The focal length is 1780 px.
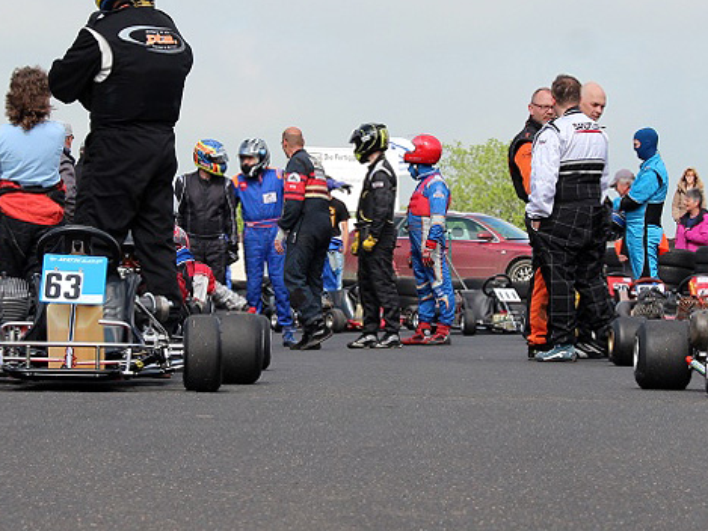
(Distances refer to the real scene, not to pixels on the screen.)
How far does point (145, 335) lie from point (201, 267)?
246 inches

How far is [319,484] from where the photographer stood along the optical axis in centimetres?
466

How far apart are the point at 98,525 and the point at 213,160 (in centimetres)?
1415

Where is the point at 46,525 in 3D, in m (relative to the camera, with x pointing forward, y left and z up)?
(3.99, 0.68, -0.58)

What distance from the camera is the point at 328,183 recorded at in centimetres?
1538

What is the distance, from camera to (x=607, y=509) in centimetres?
429

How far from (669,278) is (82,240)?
167 inches

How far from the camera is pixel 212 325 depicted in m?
8.14

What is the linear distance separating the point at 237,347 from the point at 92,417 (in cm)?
199

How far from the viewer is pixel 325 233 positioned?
49.1 ft

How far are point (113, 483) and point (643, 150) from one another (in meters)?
10.4

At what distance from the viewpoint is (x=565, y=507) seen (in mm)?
4306

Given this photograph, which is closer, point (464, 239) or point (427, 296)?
point (427, 296)

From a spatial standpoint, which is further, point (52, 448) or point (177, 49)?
point (177, 49)

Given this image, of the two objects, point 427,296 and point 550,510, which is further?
point 427,296

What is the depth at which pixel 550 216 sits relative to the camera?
11.8 metres

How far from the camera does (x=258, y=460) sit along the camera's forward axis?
5.19 metres

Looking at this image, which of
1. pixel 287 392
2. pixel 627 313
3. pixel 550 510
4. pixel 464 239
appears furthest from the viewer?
pixel 464 239

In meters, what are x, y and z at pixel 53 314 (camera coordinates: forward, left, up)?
(8.23, 1.38, -0.23)

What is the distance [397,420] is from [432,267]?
8791 mm

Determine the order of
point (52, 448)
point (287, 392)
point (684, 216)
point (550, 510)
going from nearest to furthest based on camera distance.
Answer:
point (550, 510)
point (52, 448)
point (287, 392)
point (684, 216)

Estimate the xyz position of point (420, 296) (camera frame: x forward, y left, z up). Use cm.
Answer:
(1564, -59, -27)

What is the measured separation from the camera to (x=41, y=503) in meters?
4.33
